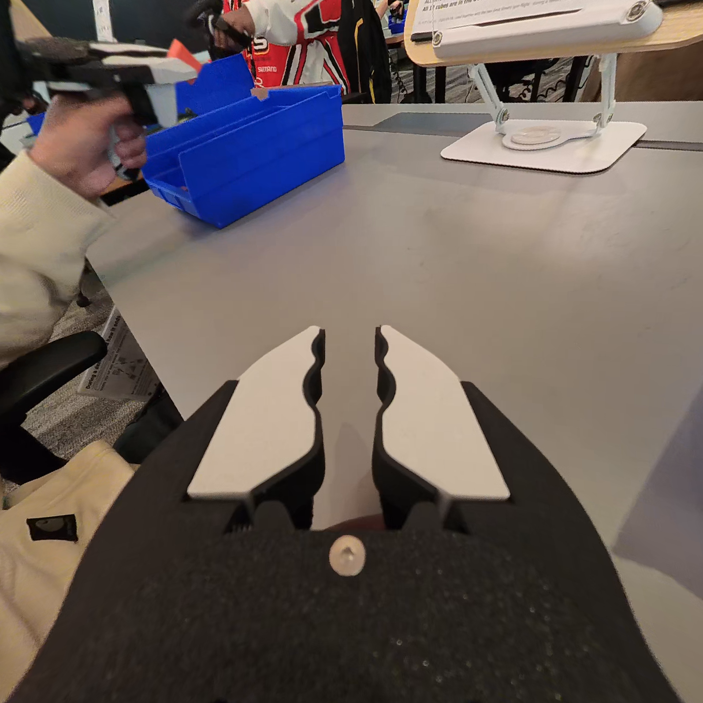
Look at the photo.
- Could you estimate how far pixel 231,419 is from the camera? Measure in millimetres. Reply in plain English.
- Seen from the camera, pixel 231,419 lies at a depth of 79 millimetres.
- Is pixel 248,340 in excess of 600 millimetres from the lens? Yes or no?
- No.
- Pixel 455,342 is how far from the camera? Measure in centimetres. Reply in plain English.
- From where the picture was taken, pixel 455,342 is about 22.4 centimetres away.
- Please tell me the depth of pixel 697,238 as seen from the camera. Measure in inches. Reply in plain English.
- Pixel 697,238 sits 9.7 inches from the camera.
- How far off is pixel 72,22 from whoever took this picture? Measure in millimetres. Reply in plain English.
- Along the camera's viewing axis, pixel 72,22 is 2394 millimetres out.
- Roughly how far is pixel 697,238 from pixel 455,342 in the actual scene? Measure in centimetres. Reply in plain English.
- A straight line from pixel 697,238 to pixel 455,342 would be 22.7 centimetres long.
